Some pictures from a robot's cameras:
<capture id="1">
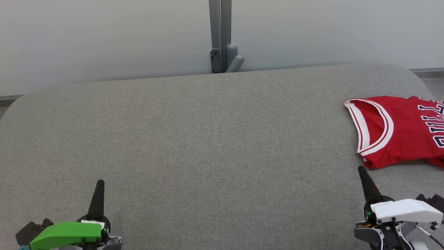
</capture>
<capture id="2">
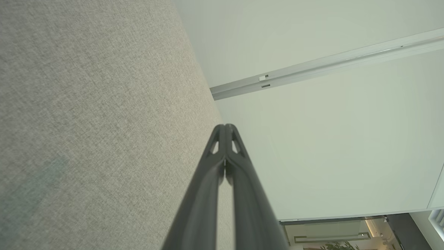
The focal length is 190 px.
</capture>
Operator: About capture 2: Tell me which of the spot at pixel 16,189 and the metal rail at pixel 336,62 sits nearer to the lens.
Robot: the spot at pixel 16,189
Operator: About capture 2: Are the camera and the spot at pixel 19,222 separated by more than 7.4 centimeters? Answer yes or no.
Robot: yes
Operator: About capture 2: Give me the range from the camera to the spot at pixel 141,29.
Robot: around 21.9 centimeters
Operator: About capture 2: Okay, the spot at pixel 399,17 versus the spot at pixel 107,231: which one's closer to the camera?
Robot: the spot at pixel 107,231
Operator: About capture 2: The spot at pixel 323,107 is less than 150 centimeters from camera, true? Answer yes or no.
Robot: yes
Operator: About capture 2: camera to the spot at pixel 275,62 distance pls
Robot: around 64.4 centimeters
